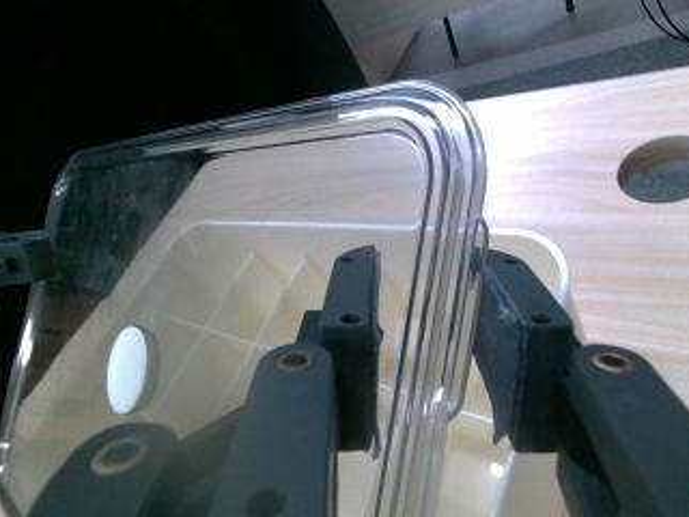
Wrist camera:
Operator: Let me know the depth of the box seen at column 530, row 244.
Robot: It's 172 millimetres away.
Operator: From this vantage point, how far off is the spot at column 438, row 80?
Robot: Depth: 1703 millimetres.
